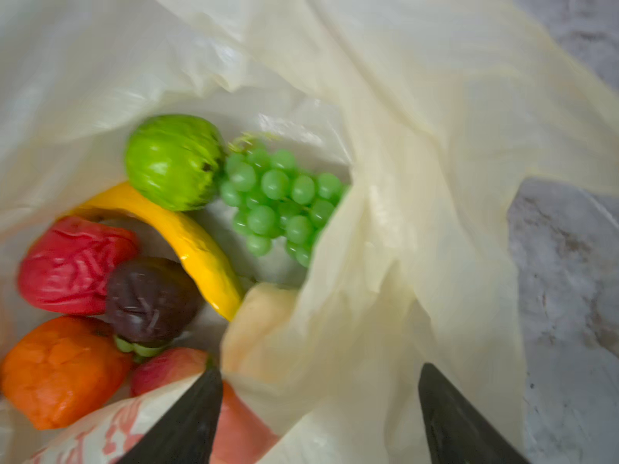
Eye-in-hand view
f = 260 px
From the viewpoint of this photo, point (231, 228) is 23.5 cm away.
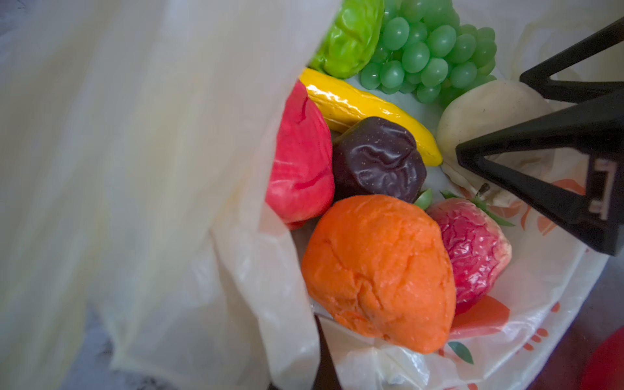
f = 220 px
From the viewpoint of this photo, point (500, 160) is 13.3 cm away.
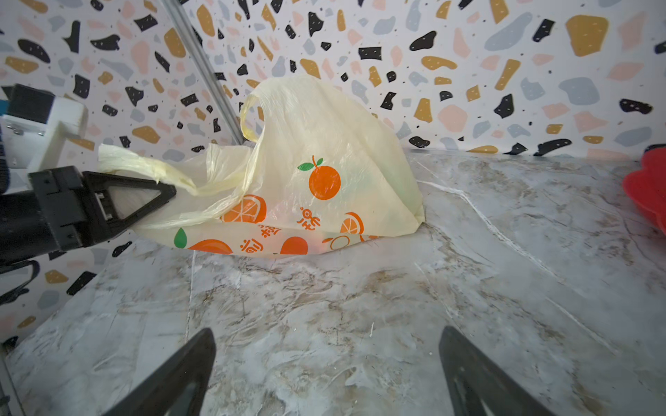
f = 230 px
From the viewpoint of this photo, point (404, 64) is 48.7 cm away.
